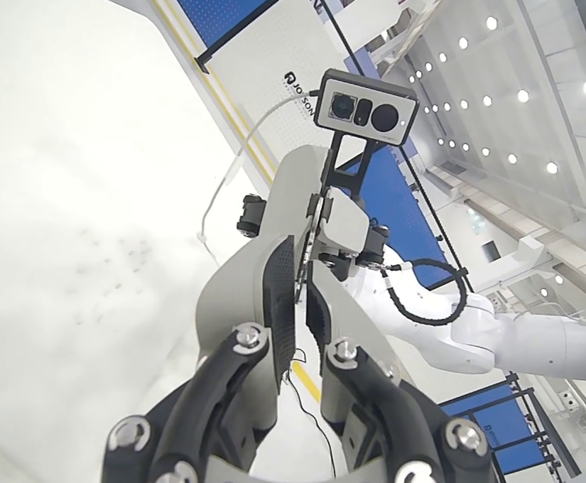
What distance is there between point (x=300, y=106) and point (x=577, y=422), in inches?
218.2 inches
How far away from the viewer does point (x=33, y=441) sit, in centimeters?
18.5 centimeters
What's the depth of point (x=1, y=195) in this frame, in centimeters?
23.9 centimeters
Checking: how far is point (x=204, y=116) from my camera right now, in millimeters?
659 millimeters
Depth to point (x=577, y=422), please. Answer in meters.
4.278 meters
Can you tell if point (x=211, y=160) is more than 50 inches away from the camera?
no
